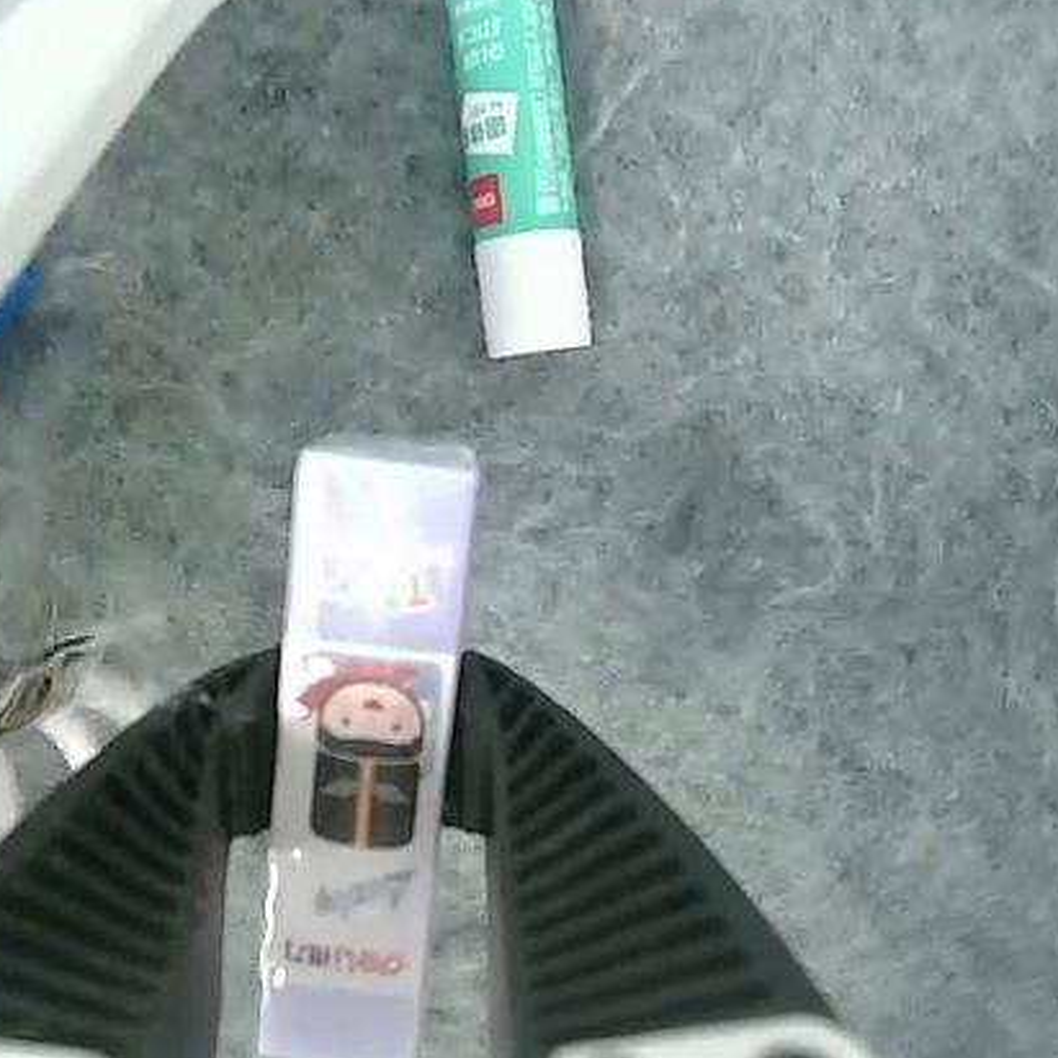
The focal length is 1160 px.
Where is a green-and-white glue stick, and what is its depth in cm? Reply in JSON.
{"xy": [510, 127], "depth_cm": 21.6}
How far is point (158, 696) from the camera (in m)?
0.233
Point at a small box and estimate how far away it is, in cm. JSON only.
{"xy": [379, 634], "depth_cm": 11.7}
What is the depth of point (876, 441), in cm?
23.7
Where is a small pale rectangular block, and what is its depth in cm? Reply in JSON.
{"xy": [384, 529], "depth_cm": 11.5}
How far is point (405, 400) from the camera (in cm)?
23.0
